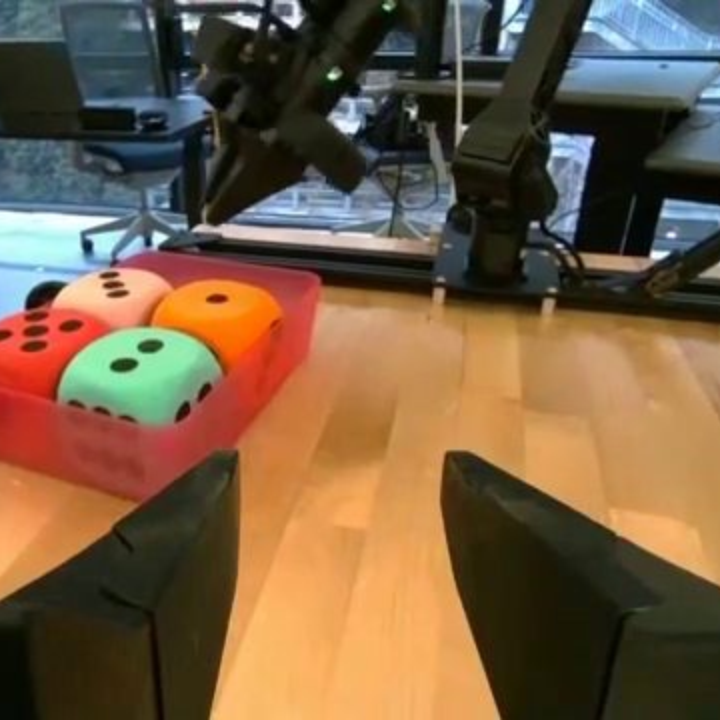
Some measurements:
**Would moving the gripper left in the camera's view bring it closer to the green die at column 143, row 373?
(1) no
(2) yes**
(2)

**Where would the orange die at column 223, row 311 land, top or bottom, once the image is given a quarter-turn clockwise?
(1) bottom
(2) top**
(2)

